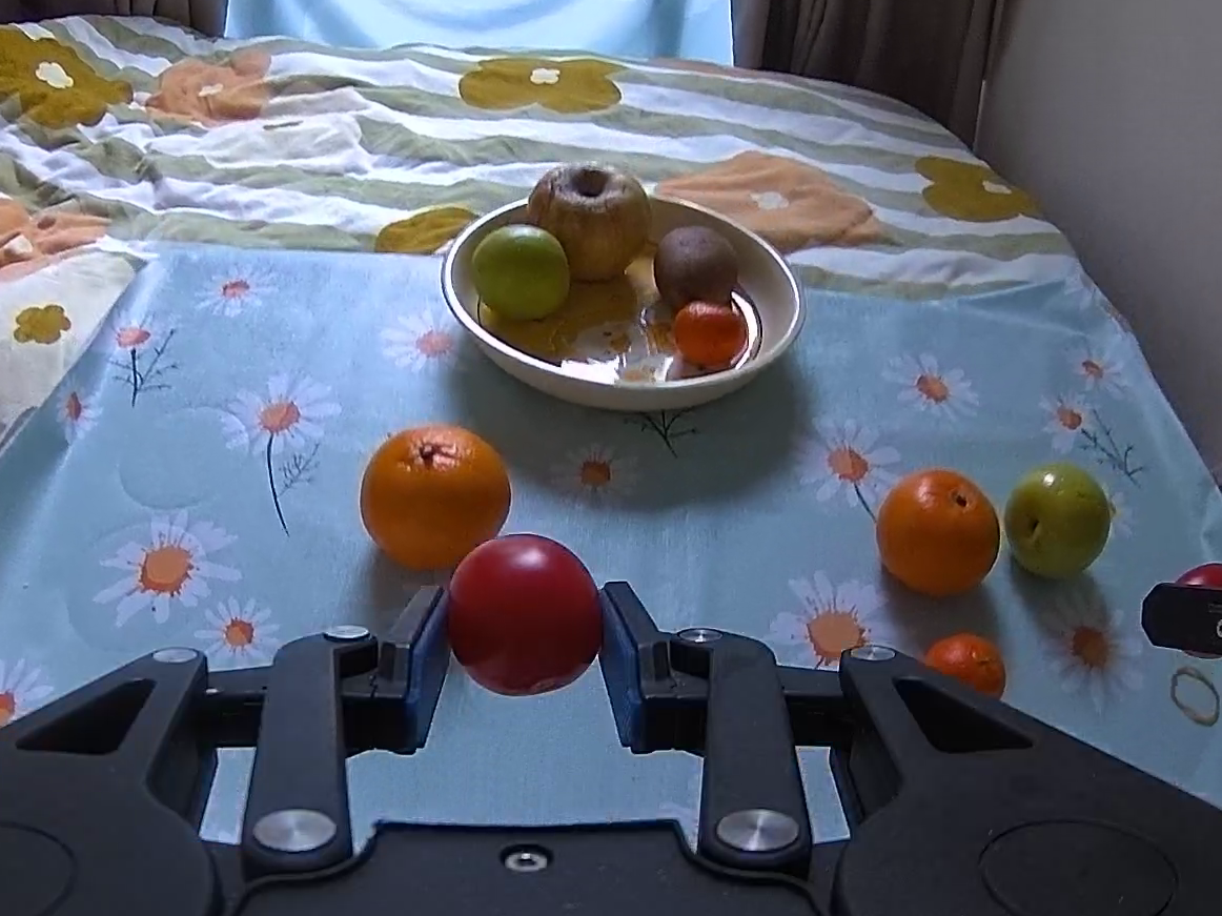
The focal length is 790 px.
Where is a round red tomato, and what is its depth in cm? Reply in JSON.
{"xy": [524, 621], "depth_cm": 13.5}
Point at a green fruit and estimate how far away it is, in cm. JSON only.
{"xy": [517, 269], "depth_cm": 40.5}
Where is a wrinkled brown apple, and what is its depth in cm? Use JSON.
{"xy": [593, 208], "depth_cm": 42.2}
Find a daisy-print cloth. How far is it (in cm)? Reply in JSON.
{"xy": [172, 497], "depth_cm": 34.4}
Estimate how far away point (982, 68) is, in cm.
127.2
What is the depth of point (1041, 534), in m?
0.294
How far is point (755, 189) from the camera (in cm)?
95.4
